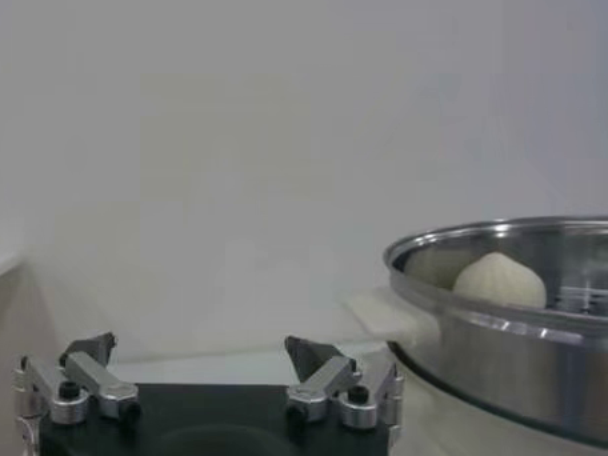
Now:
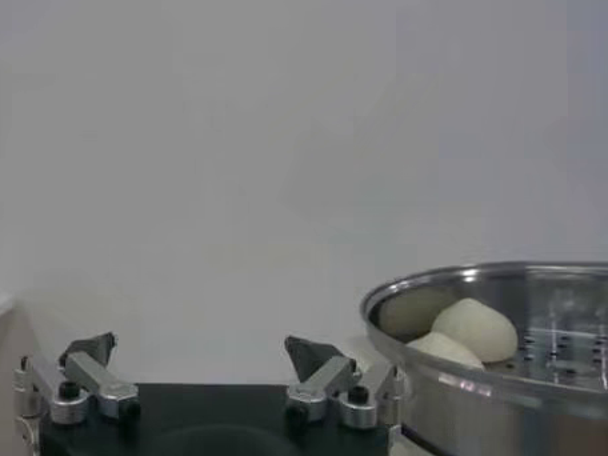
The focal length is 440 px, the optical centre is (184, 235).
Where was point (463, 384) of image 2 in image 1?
[496, 325]
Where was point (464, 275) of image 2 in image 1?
[495, 230]
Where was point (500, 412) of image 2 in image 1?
[536, 351]
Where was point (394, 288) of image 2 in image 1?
[419, 241]
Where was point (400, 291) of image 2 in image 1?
[426, 244]
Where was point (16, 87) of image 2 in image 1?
[22, 35]
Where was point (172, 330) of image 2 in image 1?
[181, 290]
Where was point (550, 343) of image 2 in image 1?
[581, 300]
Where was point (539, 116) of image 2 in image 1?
[574, 70]
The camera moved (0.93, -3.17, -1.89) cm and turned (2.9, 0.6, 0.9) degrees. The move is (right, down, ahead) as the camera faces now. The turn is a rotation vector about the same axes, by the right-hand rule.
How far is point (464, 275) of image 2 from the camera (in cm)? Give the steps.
In image 1: (495, 230)
Lens distortion: small
With the camera's turn undone = (495, 230) rotated by (-2.9, -0.6, -0.9) degrees = (488, 247)
Shift in y = 247 − 275 = -28 px
Pixels from centre = 247 − 235 = 12 px
Depth = (focal length × move down − pixels from centre × move ahead) / shift = (440 × (-3.17) − 12 × (-1.89)) / (-28) = (-1394.8 − (-22.68)) / (-28) = -1372.12 / (-28) = 49.0 cm
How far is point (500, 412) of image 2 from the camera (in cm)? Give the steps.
In image 1: (536, 351)
Lens distortion: small
With the camera's turn undone = (536, 351) rotated by (-2.9, -0.6, -0.9) degrees = (535, 368)
Shift in y = 368 − 412 = -44 px
Pixels from centre = 368 − 235 = 133 px
Depth = (focal length × move down − pixels from centre × move ahead) / shift = (440 × (-3.17) − 133 × (-1.89)) / (-44) = (-1394.8 − (-251.37)) / (-44) = -1143.43 / (-44) = 26.0 cm
